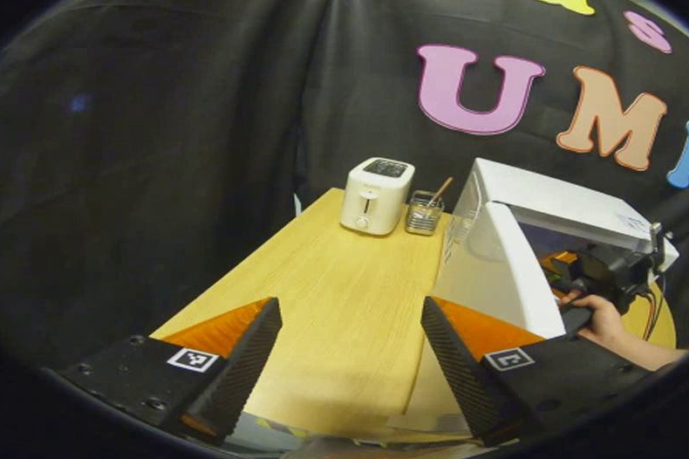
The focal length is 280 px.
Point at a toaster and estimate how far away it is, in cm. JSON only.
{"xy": [376, 195], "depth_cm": 54.3}
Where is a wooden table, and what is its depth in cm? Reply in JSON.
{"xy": [326, 291], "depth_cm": 42.2}
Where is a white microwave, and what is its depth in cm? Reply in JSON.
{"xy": [544, 208], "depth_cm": 31.1}
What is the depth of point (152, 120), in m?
0.372
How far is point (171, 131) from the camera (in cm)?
41.6
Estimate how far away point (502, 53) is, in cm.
52.1
